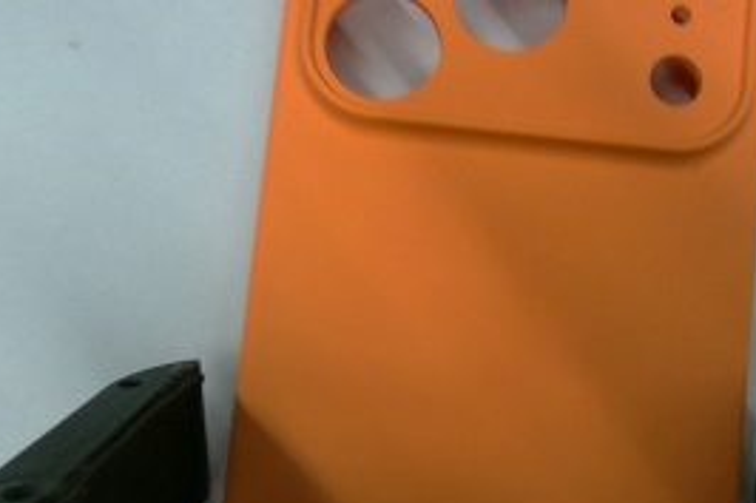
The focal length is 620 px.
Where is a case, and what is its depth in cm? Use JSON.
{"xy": [501, 353], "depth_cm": 9.5}
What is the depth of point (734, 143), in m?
0.10
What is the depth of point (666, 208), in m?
0.10
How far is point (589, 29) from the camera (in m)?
0.10
